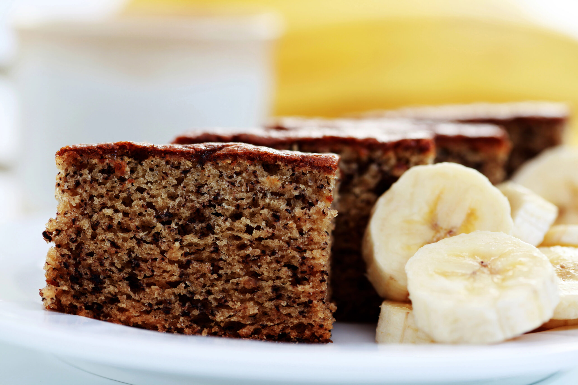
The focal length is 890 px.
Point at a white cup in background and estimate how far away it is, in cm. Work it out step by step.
Location: (136, 85)
Edges: (20, 110), (270, 50)
Apparent size = √((270 − 20)² + (110 − 50)²) = 257 px
Physical size ≈ 9.8 cm
Distance = focal length × physical size / apparent size = 890 × 9.8 / 257 = 33.9 cm
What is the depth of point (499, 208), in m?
0.193
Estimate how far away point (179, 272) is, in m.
0.183
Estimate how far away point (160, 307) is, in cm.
18.4
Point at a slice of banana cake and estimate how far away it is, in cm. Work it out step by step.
Location: (195, 239)
Edges: (47, 227), (329, 248)
Apparent size = √((329 − 47)² + (248 − 227)²) = 283 px
Physical size ≈ 5.8 cm
Distance = focal length × physical size / apparent size = 890 × 5.8 / 283 = 18.2 cm
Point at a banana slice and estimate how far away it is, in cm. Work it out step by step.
Location: (480, 288)
Edges: (407, 288), (556, 287)
Apparent size = √((556 − 407)² + (288 − 287)²) = 149 px
Physical size ≈ 2.8 cm
Distance = focal length × physical size / apparent size = 890 × 2.8 / 149 = 16.7 cm
